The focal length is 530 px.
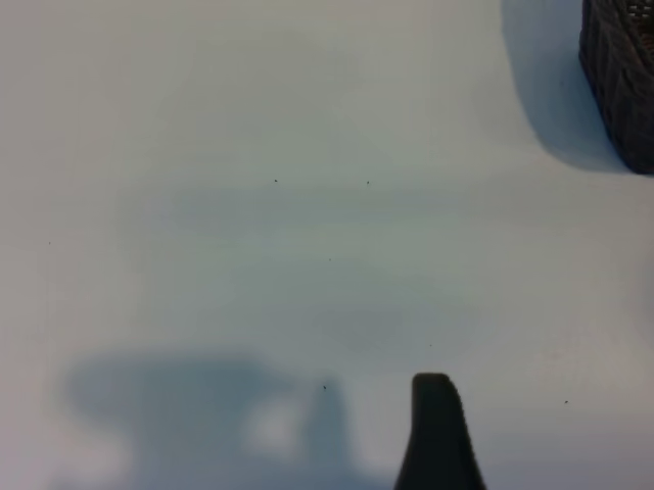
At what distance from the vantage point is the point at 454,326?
1.028 feet

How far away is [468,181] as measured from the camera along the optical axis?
36.6 cm

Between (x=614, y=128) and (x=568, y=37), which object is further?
(x=568, y=37)

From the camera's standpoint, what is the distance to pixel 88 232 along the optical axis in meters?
0.339

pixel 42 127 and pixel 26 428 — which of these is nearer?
pixel 26 428

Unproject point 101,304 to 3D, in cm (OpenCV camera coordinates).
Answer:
(-13.8, 4.4, 31.6)

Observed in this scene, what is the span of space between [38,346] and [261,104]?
218mm

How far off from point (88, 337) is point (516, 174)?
29.4 centimetres

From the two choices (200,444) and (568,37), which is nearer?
(200,444)

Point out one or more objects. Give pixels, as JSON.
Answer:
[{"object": "basket", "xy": [622, 71]}]

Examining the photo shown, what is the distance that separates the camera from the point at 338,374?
29.8cm

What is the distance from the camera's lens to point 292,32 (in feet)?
1.431

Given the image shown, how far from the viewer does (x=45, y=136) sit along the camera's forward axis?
0.377 m

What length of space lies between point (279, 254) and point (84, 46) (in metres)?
0.246

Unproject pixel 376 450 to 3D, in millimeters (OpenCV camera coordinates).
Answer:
(23, 115, 278)

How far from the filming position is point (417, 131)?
0.387 meters

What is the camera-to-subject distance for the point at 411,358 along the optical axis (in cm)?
30.3

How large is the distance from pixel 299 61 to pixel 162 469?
30.2cm
